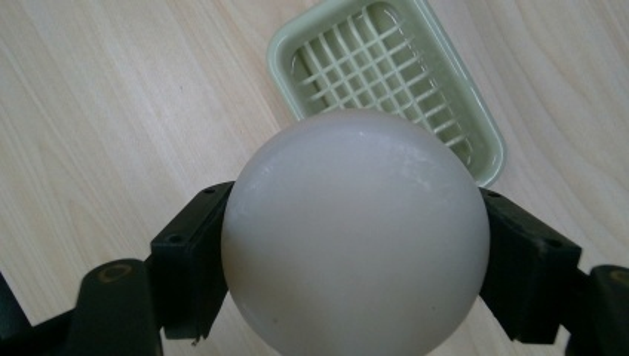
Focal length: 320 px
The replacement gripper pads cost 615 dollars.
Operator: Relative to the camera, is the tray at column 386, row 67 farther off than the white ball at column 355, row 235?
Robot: Yep
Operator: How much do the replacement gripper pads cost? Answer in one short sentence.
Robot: The replacement gripper pads cost 615 dollars.
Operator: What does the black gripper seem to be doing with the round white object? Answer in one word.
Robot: Grasping
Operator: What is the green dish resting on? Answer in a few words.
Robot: A light wood-grain surface
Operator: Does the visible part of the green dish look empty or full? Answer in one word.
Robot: Empty
